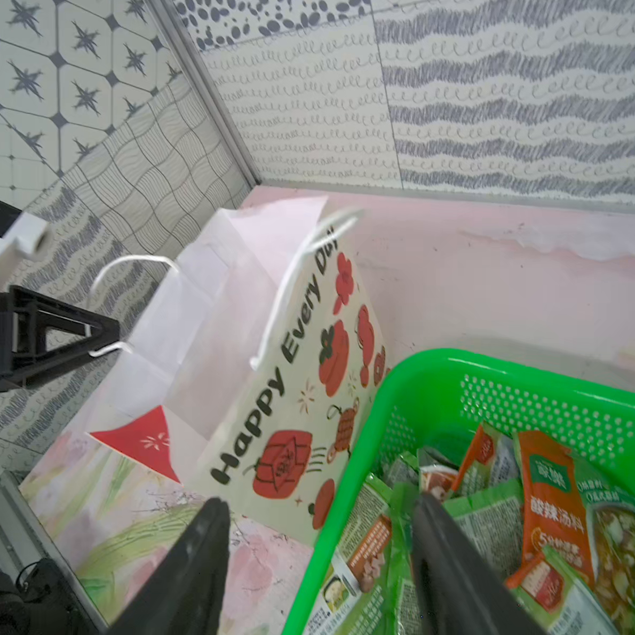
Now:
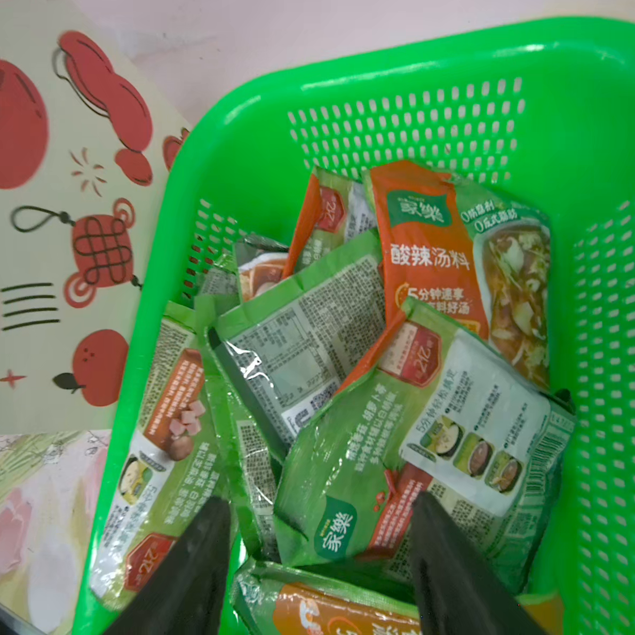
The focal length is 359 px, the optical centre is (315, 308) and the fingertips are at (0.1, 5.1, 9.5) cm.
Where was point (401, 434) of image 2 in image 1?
out of view
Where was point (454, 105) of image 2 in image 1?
[583, 415]
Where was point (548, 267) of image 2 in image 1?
out of view
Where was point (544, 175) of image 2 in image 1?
out of view
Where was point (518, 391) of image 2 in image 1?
out of view
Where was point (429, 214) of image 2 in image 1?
[556, 479]
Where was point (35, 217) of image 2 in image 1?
[333, 411]
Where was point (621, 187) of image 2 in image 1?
out of view
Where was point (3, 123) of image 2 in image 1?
[337, 362]
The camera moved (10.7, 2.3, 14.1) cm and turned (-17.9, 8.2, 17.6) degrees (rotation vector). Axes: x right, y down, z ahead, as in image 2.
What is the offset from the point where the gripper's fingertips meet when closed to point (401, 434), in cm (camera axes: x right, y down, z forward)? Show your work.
Match in image 1: out of view, so can't triangulate
Depth by eye ≈ 15.9 cm
Right of the camera ≈ 3.8 cm
Down from the camera ≈ 5.2 cm
From the fingertips = (right, down, depth) − fingertips = (3.8, 5.2, 15.9) − (0.1, 5.1, 9.5) = (3.7, 0.1, 6.4) cm
Is that point where the fingertips would close? no
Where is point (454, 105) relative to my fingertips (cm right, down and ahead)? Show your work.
Match in image 1: (583, 415)
Lens distortion: small, but non-square pixels can throw off triangulation
Depth by eye ≈ 19.6 cm
Right of the camera ≈ 7.6 cm
Down from the camera ≈ -10.3 cm
From the fingertips = (right, down, depth) − fingertips = (7.6, -10.3, 19.6) − (0.1, 5.1, 9.5) = (7.5, -15.4, 10.1) cm
Is that point where the fingertips would close? no
